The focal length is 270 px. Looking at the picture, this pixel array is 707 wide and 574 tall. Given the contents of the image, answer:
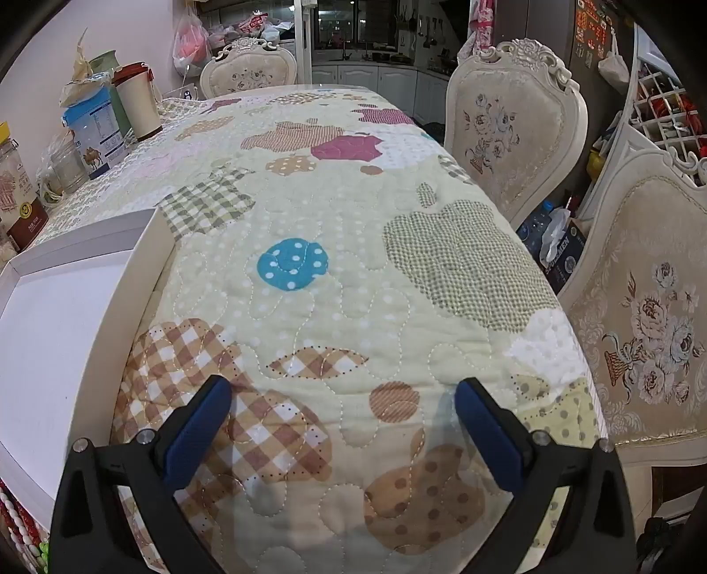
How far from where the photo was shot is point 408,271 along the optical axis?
5.92 inches

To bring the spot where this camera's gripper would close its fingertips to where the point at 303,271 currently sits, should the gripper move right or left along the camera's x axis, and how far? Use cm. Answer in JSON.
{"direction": "left", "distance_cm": 2.2}

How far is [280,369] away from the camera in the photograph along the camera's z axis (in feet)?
0.382

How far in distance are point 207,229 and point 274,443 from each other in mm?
154

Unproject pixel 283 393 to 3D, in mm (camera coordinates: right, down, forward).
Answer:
(-25, 39, 110)

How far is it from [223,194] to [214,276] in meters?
0.098

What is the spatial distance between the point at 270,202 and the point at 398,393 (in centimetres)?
16.3

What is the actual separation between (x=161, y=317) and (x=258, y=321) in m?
0.063

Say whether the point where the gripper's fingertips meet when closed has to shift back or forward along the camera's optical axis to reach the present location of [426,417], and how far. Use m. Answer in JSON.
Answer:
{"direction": "back", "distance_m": 0.027}

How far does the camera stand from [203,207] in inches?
7.71

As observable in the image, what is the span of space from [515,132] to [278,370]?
0.651 meters

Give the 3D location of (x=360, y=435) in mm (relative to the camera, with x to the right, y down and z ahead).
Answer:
(8, 53, 99)

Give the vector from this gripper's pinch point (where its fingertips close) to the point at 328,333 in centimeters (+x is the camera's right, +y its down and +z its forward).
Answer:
(-0.7, -2.2, -0.2)

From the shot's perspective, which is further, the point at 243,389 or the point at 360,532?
the point at 243,389

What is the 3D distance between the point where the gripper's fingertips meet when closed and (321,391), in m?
0.021

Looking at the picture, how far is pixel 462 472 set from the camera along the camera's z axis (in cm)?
8.7

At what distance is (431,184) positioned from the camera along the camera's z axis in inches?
8.26

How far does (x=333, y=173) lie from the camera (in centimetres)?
22.1

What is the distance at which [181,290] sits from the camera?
144 mm

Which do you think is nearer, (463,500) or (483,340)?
(463,500)

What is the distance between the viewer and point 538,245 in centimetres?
113.7

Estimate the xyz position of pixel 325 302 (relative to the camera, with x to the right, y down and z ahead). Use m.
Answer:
(-0.008, 0.000, 0.138)

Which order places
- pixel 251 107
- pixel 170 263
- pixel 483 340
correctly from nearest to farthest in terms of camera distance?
pixel 483 340, pixel 170 263, pixel 251 107

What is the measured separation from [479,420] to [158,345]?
15.6 cm

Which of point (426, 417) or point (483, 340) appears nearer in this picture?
point (426, 417)

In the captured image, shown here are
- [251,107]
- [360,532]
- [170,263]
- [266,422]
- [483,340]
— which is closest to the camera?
[360,532]

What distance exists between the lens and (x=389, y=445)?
0.096m
